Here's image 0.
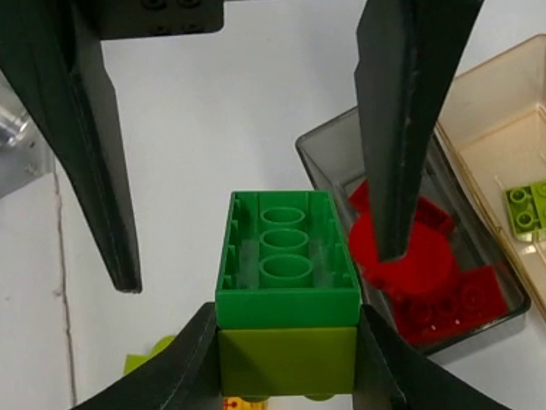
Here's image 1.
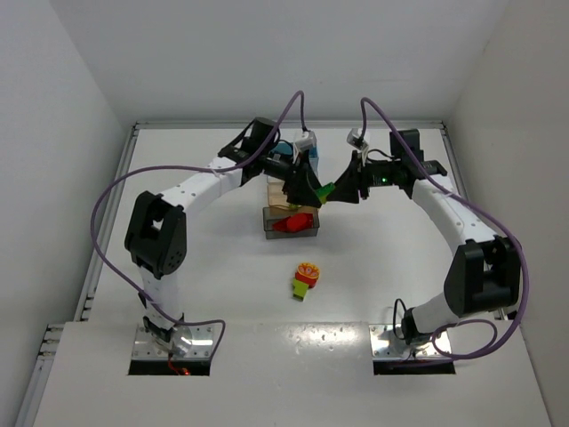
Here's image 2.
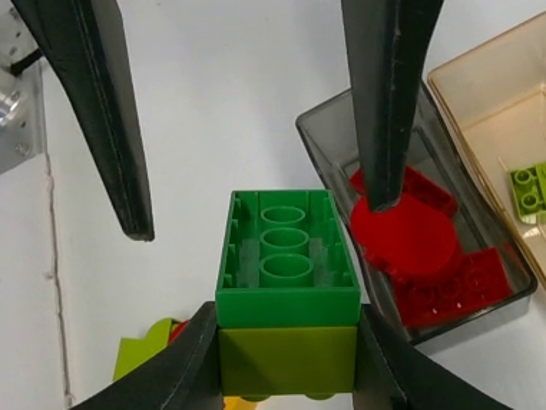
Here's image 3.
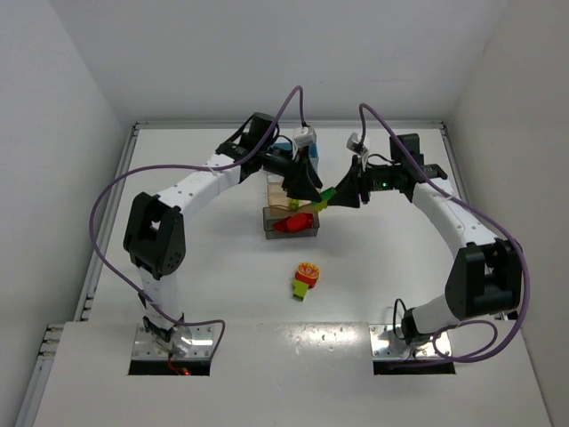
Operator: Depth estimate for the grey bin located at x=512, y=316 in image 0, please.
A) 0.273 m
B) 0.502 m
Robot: A
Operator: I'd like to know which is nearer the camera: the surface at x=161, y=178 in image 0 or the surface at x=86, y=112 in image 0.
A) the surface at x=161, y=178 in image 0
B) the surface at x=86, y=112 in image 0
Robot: B
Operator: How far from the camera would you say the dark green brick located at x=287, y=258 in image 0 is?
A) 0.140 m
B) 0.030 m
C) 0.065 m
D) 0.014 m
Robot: A
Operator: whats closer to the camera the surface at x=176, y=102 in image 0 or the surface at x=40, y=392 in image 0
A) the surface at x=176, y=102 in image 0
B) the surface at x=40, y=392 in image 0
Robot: B
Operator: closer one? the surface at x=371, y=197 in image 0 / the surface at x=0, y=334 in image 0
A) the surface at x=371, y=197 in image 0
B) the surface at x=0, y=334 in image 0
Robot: A
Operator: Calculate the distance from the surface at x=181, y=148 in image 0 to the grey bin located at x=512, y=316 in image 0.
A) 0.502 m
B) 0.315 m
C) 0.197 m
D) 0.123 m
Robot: B
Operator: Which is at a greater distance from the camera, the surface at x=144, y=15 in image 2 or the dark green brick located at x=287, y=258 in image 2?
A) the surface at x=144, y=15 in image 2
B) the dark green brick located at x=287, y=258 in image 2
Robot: A
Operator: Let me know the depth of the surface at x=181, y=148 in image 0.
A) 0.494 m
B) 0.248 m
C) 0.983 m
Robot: A
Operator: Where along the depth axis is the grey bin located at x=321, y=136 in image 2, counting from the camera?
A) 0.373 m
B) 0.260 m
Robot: A
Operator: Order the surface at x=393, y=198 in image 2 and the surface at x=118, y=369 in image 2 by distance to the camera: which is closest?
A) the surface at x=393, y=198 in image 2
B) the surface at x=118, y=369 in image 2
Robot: A
